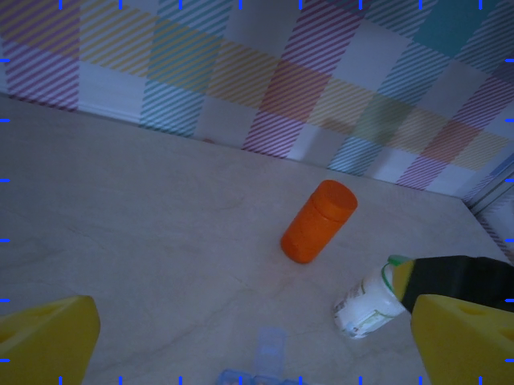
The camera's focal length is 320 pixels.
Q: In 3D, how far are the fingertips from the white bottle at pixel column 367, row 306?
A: 28.1 cm.
